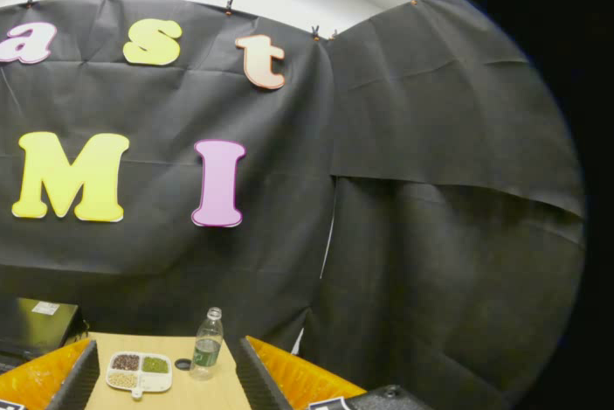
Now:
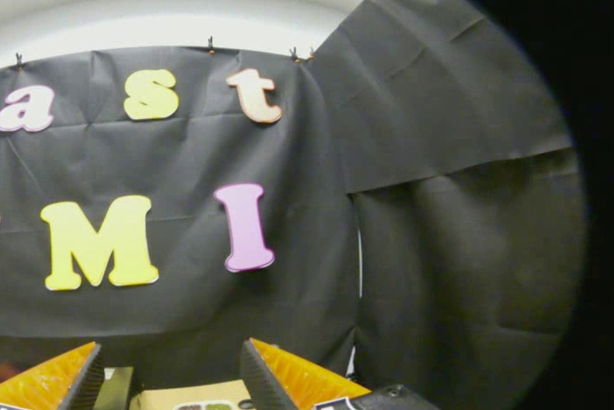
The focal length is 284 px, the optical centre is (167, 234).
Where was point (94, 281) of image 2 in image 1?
[60, 212]
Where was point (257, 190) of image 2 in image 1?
[239, 150]
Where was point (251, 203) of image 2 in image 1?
[231, 162]
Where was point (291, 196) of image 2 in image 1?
[272, 163]
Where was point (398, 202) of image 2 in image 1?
[379, 196]
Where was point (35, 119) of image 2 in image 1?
[32, 52]
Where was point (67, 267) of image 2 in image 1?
[36, 195]
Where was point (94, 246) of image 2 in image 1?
[66, 177]
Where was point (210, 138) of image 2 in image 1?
[204, 92]
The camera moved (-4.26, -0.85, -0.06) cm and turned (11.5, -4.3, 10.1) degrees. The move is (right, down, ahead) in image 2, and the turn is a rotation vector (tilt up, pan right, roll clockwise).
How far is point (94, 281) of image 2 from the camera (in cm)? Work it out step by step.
In image 1: (60, 212)
Lens distortion: too large to triangulate
Depth by eye ≈ 84.4 cm
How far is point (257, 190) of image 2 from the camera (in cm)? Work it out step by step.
In image 1: (239, 150)
Lens distortion: too large to triangulate
Depth by eye ≈ 93.4 cm
